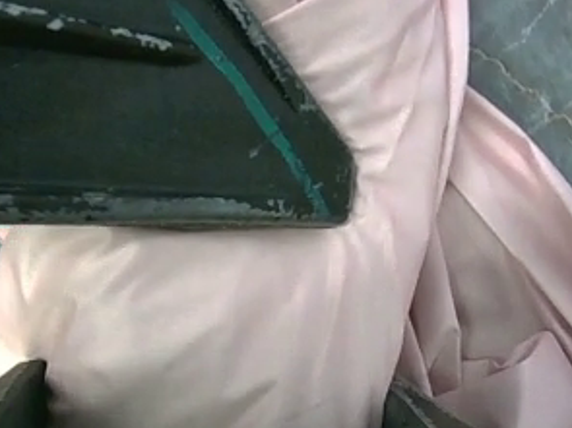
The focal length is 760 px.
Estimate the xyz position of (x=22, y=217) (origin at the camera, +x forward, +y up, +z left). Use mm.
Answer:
(90, 0, 32)

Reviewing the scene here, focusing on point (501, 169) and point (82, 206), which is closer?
point (82, 206)

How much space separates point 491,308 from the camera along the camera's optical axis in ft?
0.528

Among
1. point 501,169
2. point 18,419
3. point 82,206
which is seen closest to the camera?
point 82,206

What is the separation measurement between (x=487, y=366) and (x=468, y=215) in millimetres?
32

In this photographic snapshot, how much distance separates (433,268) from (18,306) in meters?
0.082

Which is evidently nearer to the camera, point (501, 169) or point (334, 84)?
point (334, 84)

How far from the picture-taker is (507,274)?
160 millimetres

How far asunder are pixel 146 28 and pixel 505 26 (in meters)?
0.090

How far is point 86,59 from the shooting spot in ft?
0.327

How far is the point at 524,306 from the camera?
15.9 centimetres

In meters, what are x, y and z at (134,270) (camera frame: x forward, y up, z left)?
(0.120, -0.009, 0.024)

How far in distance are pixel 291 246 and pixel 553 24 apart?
0.264 ft

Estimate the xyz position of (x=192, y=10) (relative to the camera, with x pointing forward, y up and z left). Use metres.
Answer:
(0.109, 0.028, 0.013)

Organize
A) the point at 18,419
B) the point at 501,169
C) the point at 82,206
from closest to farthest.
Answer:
1. the point at 82,206
2. the point at 18,419
3. the point at 501,169

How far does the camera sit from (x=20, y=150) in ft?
0.309

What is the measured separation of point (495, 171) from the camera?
0.161 meters

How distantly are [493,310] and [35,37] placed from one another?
0.108m

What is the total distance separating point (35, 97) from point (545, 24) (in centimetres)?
11.3

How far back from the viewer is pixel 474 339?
16.3 centimetres

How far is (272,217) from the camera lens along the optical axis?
0.118 metres

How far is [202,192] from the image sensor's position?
11.1cm
